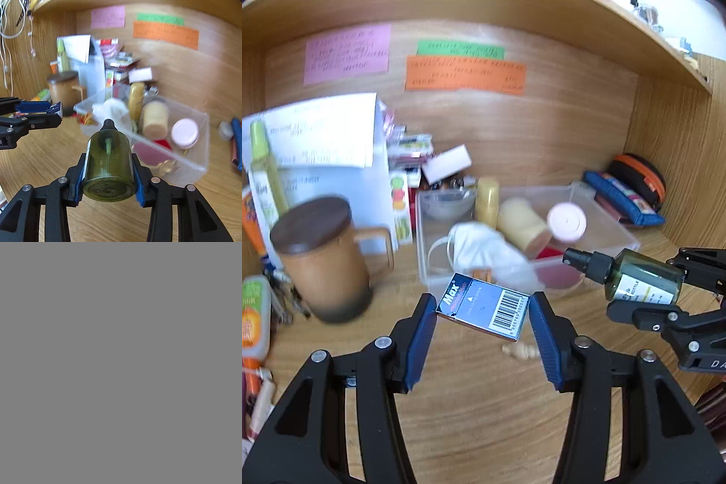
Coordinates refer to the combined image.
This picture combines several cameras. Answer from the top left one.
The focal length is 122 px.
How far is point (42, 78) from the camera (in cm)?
38.8
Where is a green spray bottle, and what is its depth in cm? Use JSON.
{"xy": [108, 163], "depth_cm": 7.9}
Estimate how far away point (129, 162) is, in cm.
8.5
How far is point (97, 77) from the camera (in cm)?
34.1
